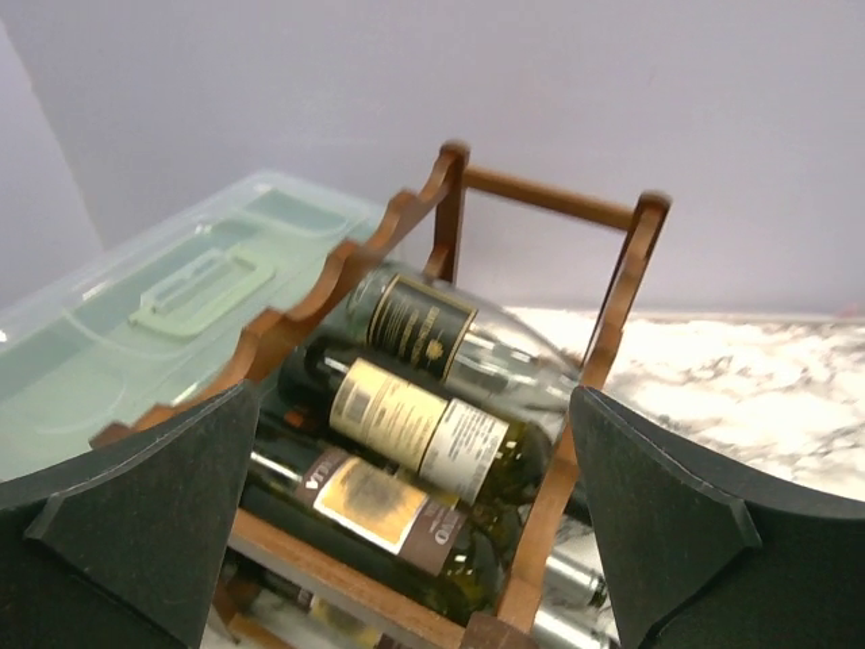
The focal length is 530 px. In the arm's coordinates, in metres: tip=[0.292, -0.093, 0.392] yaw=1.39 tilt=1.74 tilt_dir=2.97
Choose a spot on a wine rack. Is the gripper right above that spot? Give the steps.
Wine rack: at (275, 331)
Where the gripper would land: (398, 596)
Offset right in the picture ≈ -0.092 m
Offset up in the picture ≈ 0.167 m
Picture right, in the arm's axes = (cos(yaw), sin(yaw)) = (cos(1.39), sin(1.39)) = (0.180, 0.984)
Picture up, in the arm's axes = (-sin(yaw), cos(yaw)) = (-0.984, 0.180)
Move = offset right × picture right + offset up × picture up = -0.092 × (0.180, 0.984) + 0.167 × (-0.984, 0.180) = (-0.181, -0.060) m
Target = tip + move = (0.292, -0.093) + (-0.181, -0.060) = (0.111, -0.153) m
Length of the move = √((-0.181)² + (-0.060)²) = 0.191 m
Lined up (within 0.02 m)? 0.191 ≥ 0.02, so no
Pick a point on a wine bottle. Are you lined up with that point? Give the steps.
Wine bottle: at (452, 334)
Where the gripper would land: (398, 596)
Offset right in the picture ≈ 0.034 m
Offset up in the picture ≈ 0.228 m
Picture right, in the arm's axes = (cos(yaw), sin(yaw)) = (cos(1.39), sin(1.39)) = (0.180, 0.984)
Picture up, in the arm's axes = (-sin(yaw), cos(yaw)) = (-0.984, 0.180)
Move = offset right × picture right + offset up × picture up = 0.034 × (0.180, 0.984) + 0.228 × (-0.984, 0.180) = (-0.218, 0.074) m
Target = tip + move = (0.292, -0.093) + (-0.218, 0.074) = (0.074, -0.019) m
Length of the move = √((-0.218)² + 0.074²) = 0.230 m
Lined up (within 0.02 m)? 0.230 ≥ 0.02, so no
